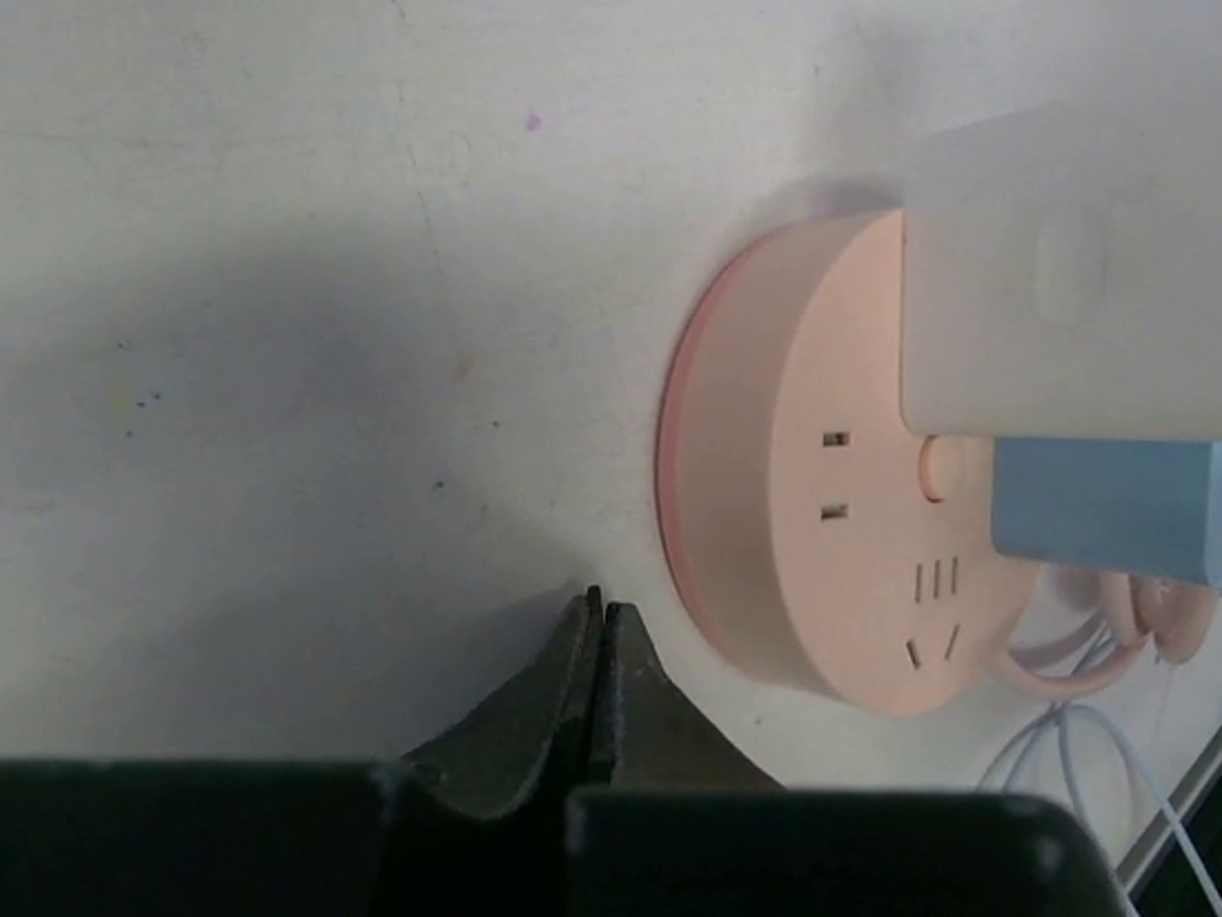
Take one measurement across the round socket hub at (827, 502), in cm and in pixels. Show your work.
Real size ≈ 9.6 cm
Edge pixels: (733, 258), (909, 713)
Size in the image = √((909 − 733)² + (713 − 258)²) = 488 px
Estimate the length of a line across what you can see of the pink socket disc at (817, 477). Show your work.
Real size ≈ 9.6 cm
Edge pixels: (732, 258), (909, 712)
Size in the image = √((909 − 732)² + (712 − 258)²) = 487 px
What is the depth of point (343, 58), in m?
0.120
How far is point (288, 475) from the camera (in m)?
0.121
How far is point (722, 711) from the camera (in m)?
0.181
